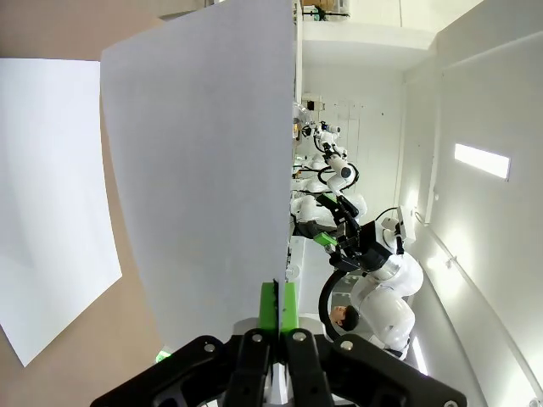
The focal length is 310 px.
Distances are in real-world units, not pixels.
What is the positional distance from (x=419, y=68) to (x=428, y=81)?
459mm

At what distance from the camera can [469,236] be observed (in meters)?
2.533

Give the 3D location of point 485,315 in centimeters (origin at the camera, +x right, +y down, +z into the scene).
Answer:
(181.9, 93.1, 201.5)

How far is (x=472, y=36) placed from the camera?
2274mm

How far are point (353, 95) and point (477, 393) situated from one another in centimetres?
436.2

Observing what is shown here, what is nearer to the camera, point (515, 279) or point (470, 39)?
point (515, 279)

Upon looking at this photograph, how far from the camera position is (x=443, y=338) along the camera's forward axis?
2.749 m

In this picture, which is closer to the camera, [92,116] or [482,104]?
[92,116]

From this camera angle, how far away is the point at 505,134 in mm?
1932

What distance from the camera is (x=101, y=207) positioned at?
1.163 ft

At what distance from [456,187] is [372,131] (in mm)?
2120

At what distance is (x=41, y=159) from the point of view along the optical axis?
9.78 inches

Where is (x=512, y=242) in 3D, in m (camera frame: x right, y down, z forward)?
(1.849, 0.286, 1.814)

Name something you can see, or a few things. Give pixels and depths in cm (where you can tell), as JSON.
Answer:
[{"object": "flat sheet", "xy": [51, 213], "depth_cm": 26.8}, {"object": "held sheet", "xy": [204, 170]}]

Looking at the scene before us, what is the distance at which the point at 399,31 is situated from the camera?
3.593 m

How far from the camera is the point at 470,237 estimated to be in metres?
2.517

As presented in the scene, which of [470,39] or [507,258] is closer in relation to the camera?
[507,258]

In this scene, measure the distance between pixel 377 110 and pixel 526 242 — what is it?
3.444 metres
